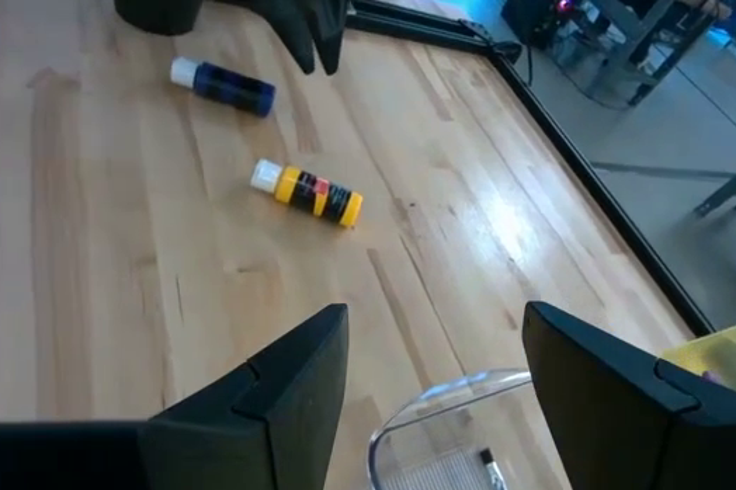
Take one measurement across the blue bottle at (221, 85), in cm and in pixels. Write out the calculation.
Actual span ~ 10.3 cm
Endpoints: (171, 68), (273, 103)
Apparent span = sqrt((273 - 171)**2 + (103 - 68)**2) = 108 px
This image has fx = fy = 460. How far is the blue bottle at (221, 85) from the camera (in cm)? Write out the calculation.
Distance = focal length * actual span / apparent span = 460 * 10.3 / 108 = 43.9 cm
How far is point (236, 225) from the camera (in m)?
0.396
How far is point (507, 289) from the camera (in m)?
0.487
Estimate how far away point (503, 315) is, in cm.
46.1
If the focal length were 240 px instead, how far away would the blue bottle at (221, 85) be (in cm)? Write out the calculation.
Distance = focal length * actual span / apparent span = 240 * 10.3 / 108 = 22.9 cm
